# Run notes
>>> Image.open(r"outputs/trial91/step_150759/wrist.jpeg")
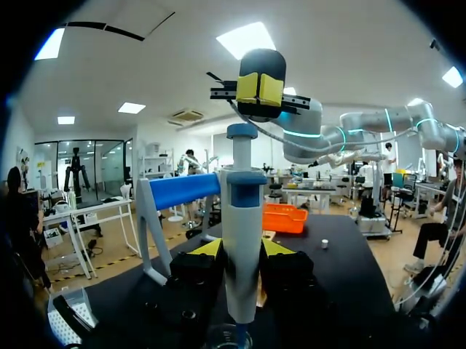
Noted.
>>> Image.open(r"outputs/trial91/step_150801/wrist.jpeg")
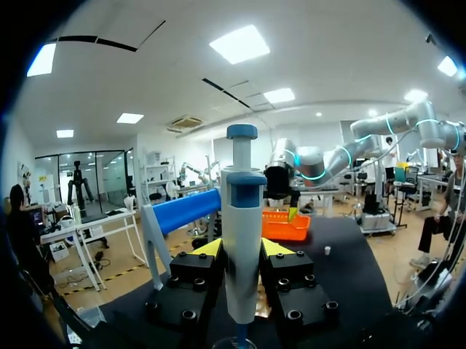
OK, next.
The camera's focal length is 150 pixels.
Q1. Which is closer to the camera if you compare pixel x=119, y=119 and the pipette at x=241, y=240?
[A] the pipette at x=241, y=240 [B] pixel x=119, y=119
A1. A

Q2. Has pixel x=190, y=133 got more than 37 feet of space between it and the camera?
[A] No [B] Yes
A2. A

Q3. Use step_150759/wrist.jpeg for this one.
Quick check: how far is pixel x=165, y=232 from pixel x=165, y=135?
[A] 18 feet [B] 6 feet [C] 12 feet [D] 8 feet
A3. C

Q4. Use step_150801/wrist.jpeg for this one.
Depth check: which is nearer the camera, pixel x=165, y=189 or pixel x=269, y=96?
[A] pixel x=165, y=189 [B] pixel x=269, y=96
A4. B

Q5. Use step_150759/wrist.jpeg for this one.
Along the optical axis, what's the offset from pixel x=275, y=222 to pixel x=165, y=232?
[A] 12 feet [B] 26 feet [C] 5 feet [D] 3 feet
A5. C

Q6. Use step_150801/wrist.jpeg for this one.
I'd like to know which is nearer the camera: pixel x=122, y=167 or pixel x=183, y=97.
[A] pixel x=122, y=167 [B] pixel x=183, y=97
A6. B

